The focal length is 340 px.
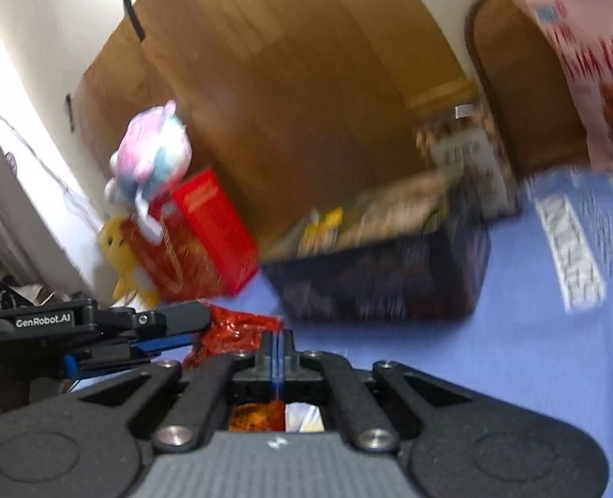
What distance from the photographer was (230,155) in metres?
0.549

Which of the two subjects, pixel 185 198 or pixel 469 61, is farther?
pixel 185 198

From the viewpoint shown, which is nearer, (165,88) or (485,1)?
(485,1)

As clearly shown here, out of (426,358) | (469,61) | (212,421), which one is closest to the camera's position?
(212,421)

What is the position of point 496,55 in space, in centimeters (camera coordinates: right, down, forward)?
(22.7, -22.4, 30.3)

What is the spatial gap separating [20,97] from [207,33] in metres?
0.708

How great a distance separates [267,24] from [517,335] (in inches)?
17.89

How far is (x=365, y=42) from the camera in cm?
36.6

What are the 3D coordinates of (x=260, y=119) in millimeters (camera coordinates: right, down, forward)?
(-68, -197, 488)

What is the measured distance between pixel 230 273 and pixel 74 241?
53.7 centimetres

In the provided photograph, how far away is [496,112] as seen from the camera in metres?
0.345

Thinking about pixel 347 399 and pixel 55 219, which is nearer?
pixel 347 399

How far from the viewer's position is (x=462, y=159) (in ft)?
1.032

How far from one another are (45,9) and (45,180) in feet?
1.536

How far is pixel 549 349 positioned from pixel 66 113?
971 millimetres

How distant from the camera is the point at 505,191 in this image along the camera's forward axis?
311mm

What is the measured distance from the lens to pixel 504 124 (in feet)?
1.143

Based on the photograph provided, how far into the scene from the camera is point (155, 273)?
597 millimetres

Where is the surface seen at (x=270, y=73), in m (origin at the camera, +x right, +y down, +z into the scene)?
(-0.047, -0.249, 0.435)

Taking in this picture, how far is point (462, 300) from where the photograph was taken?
233mm

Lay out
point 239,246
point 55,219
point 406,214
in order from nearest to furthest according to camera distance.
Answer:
point 406,214
point 239,246
point 55,219

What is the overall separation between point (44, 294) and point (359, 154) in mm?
1020

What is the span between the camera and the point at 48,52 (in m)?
0.544
